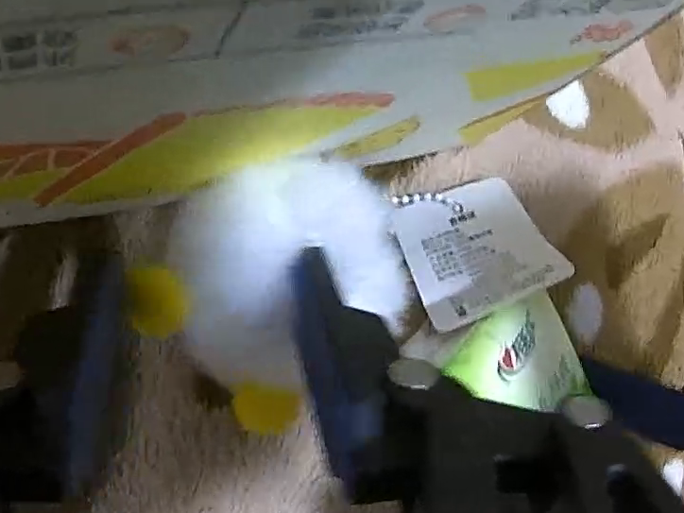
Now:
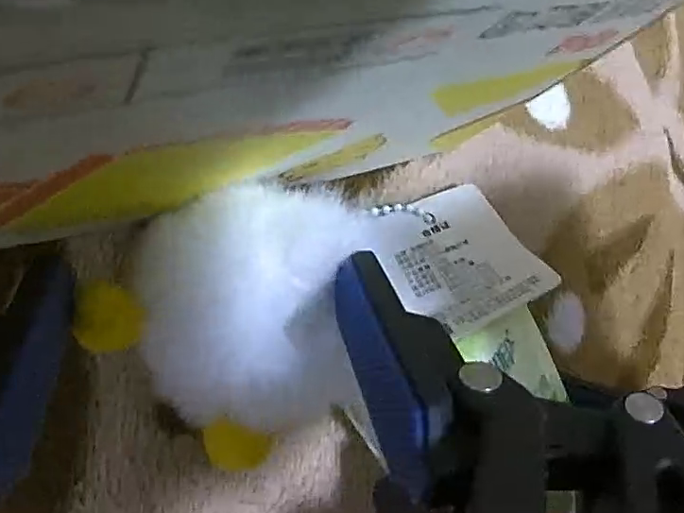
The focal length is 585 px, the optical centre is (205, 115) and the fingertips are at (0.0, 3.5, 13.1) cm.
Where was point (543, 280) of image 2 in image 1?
[557, 270]
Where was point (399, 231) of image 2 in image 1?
[427, 219]
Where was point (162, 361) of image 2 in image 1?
[203, 334]
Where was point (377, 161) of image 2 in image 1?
[410, 147]
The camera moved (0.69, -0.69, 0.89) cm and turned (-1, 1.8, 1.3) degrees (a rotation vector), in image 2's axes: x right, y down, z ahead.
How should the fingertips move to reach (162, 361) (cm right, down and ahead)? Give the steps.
Match in image 1: (203, 334)
Lens distortion: too large to triangulate
Estimated depth ≈ 12.3 cm
Right of the camera ≈ -1.0 cm
Down from the camera ≈ 5.5 cm
From the fingertips = (right, down, depth) - fingertips = (-1.0, 5.5, 12.3) - (0.0, 3.5, 13.1) = (-1.0, 2.0, -0.8) cm
Between the fingers? maybe
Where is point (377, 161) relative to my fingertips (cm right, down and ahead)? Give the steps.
Match in image 1: (410, 147)
Lens distortion: small
With the camera's turn undone = (410, 147) rotated by (1, -1.8, -1.3) degrees = (390, 132)
Disparity in y = 132 - 161 = -29 px
Pixels from centre = 132 - 115 = 17 px
Depth = (focal length · move down - pixels from centre · move ahead) / disparity = (585 · (-0.69) - 17 · 0.89) / (-29) = (-403.65 - 15.13) / (-29) = -418.78 / (-29) = 14.4 cm
Right of the camera ≈ 4.4 cm
Down from the camera ≈ 1.2 cm
From the fingertips = (right, down, depth) - fingertips = (4.4, 1.2, 14.4) - (0.0, 3.5, 13.1) = (4.4, -2.3, 1.3) cm
Between the fingers? no
